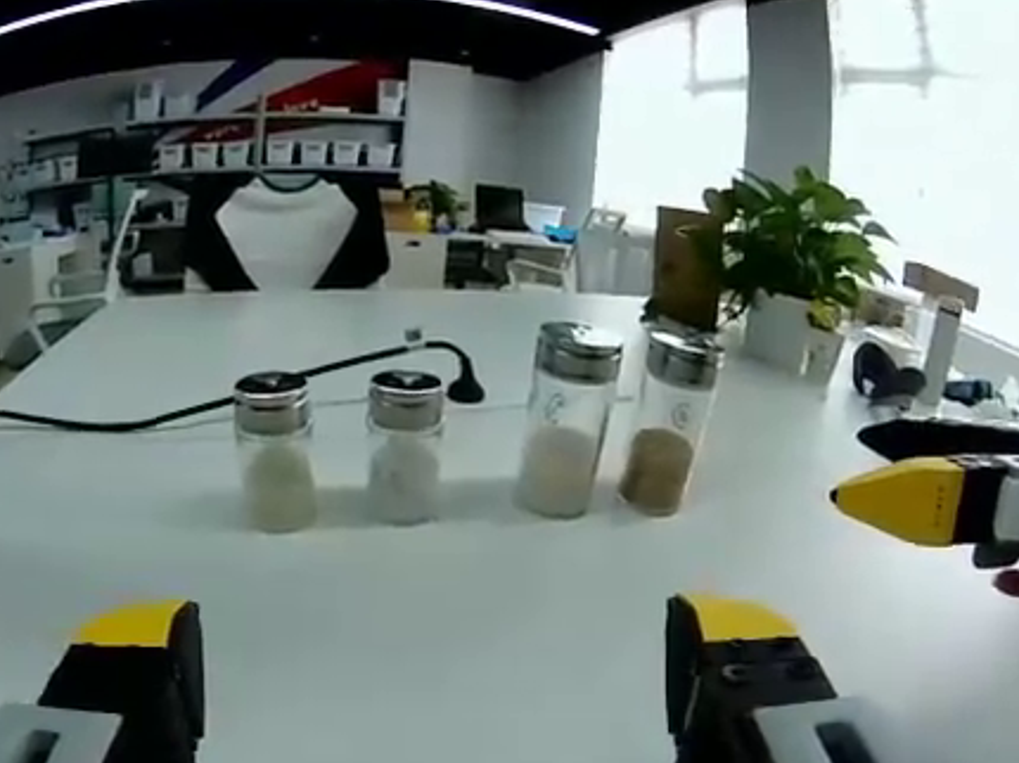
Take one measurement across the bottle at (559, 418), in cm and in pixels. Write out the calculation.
Physical size ~ 4.9 cm
Edges: (529, 414), (604, 426)
Size in pixels = sqrt((604 - 529)**2 + (426 - 414)**2) = 76 px
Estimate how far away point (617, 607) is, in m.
0.241
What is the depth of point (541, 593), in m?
0.252
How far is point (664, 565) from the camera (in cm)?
27.4
